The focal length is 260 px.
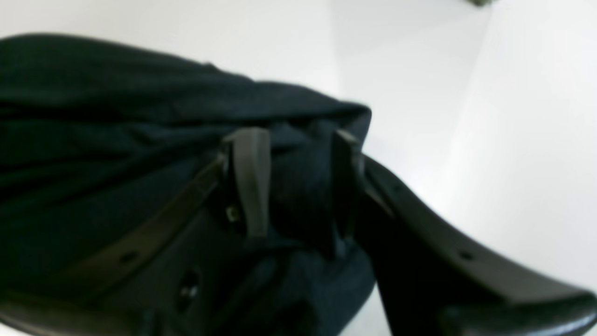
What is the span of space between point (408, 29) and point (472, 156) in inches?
5.58

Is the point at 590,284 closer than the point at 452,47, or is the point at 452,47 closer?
the point at 590,284

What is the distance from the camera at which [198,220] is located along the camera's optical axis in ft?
0.237

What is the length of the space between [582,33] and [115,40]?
49.2 centimetres

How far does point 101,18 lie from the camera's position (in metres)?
0.227

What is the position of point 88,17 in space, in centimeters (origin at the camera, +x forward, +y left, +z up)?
(22.6, 18.9, 13.6)

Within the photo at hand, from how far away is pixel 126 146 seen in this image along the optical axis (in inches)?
6.80

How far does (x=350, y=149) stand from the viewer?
0.089 metres

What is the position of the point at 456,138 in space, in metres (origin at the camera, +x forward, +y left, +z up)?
(0.222, -0.137, 0.026)

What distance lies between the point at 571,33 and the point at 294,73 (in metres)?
0.326

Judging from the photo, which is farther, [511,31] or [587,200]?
[511,31]

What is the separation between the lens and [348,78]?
23.1 centimetres

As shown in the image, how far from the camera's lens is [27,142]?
165mm

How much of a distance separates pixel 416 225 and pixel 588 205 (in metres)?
0.265

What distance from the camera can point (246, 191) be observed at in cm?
8.7

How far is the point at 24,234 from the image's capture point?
5.96 inches

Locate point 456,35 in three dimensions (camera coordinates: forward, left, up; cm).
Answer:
(26.3, -16.3, 13.8)

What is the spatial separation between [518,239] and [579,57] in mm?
235

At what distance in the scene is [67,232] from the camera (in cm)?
15.5

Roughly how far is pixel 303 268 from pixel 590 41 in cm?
40.8

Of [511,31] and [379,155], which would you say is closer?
[379,155]
